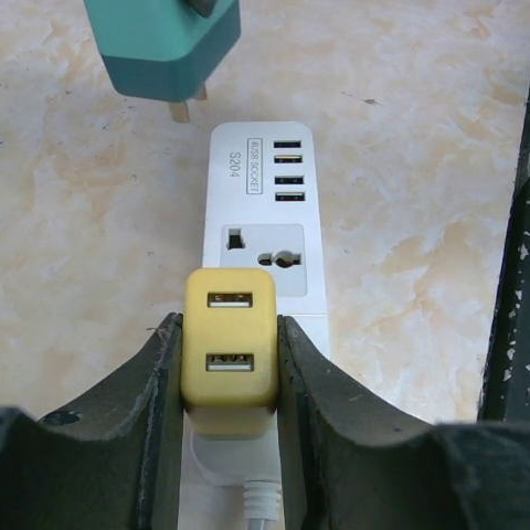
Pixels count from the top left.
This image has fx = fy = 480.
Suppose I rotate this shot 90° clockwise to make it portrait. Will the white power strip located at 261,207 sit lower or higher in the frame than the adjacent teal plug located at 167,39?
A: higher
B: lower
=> B
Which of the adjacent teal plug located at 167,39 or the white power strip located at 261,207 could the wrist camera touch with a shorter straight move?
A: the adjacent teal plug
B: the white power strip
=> A
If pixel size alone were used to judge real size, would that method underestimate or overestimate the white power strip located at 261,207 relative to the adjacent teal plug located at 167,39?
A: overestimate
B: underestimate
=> B
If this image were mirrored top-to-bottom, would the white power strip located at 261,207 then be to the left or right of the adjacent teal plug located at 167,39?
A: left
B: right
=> B
